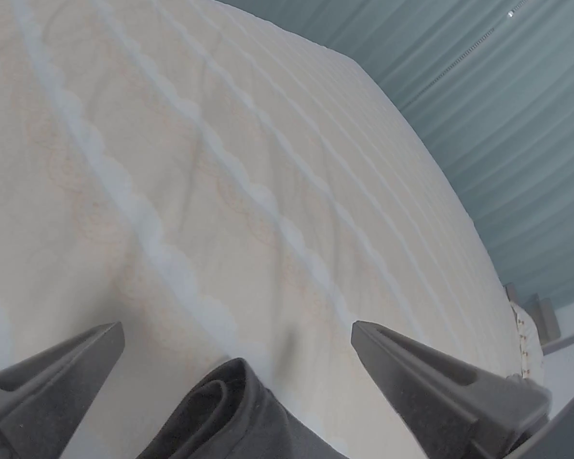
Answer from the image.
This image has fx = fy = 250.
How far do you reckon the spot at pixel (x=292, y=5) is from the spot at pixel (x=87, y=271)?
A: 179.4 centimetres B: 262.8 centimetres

A

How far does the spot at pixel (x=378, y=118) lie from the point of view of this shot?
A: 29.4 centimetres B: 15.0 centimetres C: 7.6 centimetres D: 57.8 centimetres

D

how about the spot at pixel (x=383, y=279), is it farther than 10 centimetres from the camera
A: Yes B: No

A

